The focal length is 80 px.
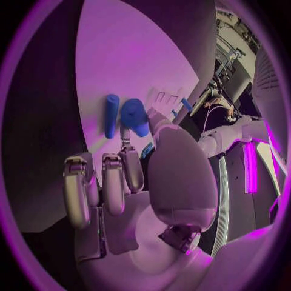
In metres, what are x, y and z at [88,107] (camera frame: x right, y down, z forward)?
(-0.057, -0.032, 0.070)

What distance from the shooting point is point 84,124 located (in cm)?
7.8

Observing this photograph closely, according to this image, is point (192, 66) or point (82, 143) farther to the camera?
point (192, 66)

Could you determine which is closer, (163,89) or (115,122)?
(115,122)

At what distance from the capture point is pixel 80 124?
76 mm

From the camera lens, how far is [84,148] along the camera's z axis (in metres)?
0.106

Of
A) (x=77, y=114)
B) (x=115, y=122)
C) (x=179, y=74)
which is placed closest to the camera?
(x=77, y=114)

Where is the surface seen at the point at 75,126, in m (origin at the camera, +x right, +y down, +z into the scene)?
(-0.077, -0.017, 0.073)

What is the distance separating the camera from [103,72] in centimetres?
5.9

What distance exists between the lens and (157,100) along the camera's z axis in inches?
5.13

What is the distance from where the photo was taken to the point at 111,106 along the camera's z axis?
0.247 ft

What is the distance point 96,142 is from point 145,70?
0.108 m

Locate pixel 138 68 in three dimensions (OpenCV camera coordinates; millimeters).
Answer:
(-6, -72, 80)

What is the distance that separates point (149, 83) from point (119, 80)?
0.166 feet

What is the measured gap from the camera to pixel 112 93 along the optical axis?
8.1 centimetres

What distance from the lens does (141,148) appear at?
32.9 cm

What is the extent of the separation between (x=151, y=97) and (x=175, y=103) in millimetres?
132

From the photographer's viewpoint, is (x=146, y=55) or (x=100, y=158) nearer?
(x=146, y=55)

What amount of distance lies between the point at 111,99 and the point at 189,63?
7.40 inches

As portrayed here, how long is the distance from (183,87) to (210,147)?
0.897 feet

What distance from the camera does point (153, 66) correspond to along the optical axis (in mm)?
91

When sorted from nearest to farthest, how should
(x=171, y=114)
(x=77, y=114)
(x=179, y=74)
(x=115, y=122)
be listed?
(x=77, y=114) → (x=115, y=122) → (x=179, y=74) → (x=171, y=114)

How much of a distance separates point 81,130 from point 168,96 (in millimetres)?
147
